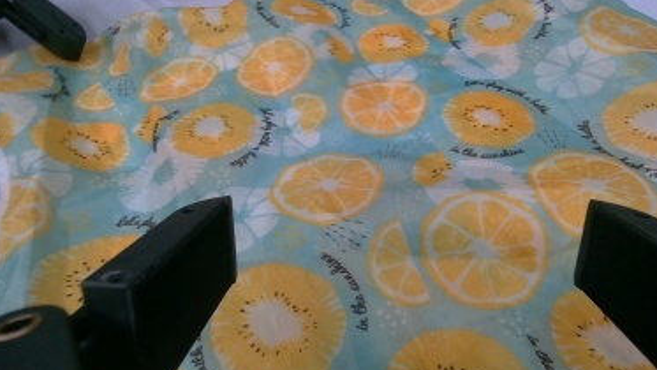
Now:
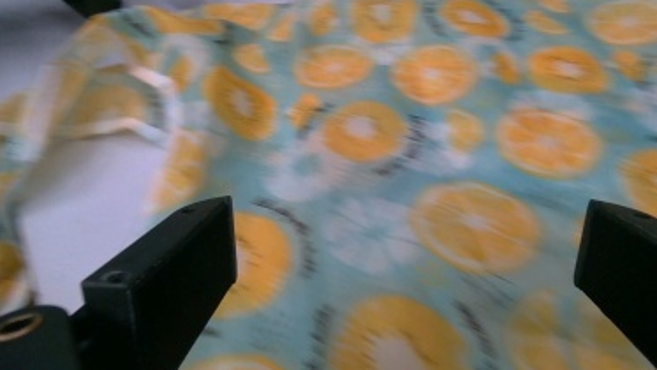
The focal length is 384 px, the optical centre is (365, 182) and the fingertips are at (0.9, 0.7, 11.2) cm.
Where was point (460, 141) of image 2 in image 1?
[308, 121]
